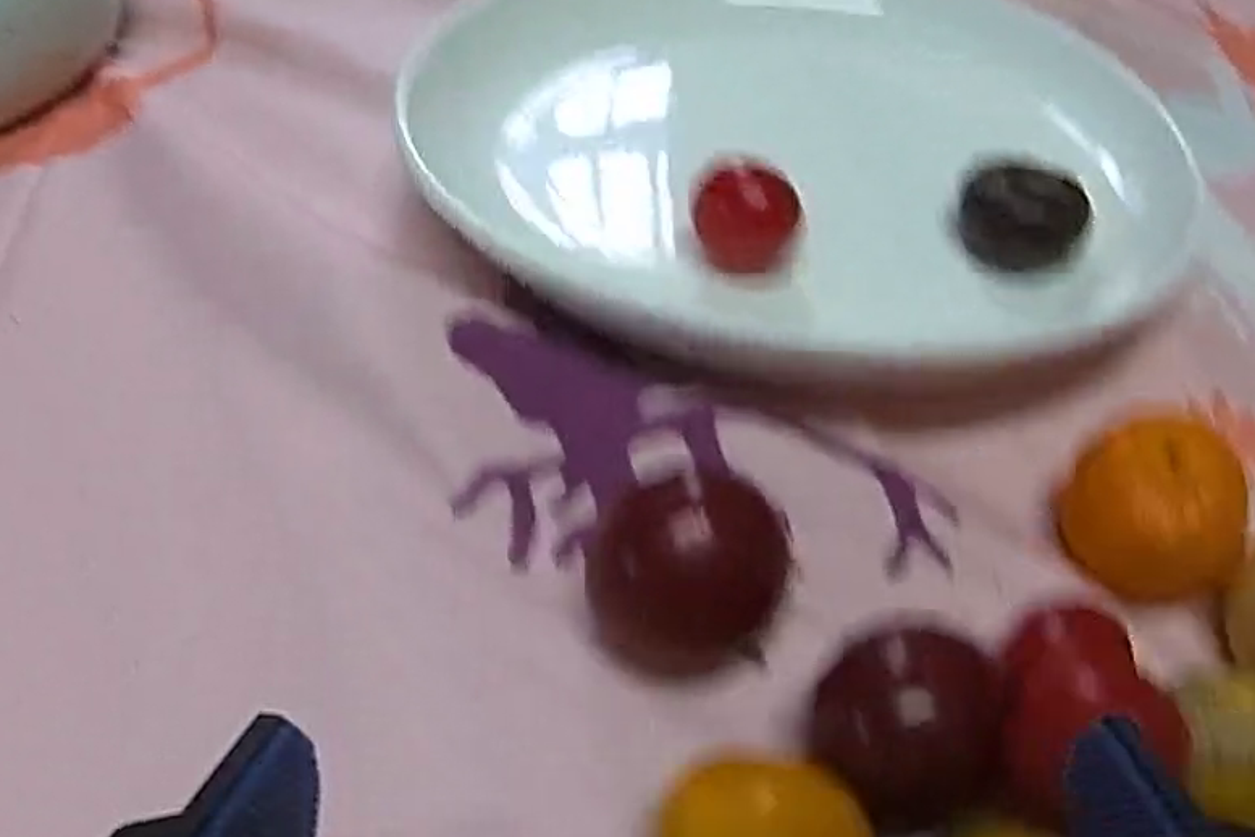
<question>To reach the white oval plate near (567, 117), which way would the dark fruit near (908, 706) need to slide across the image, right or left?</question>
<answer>left</answer>
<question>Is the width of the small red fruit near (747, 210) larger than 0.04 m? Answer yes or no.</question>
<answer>no</answer>
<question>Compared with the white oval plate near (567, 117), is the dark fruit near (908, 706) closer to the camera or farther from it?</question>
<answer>closer</answer>
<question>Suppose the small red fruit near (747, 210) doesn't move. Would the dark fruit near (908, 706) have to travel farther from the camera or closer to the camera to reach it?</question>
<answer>farther</answer>
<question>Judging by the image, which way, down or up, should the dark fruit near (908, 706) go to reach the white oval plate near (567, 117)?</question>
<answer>up</answer>
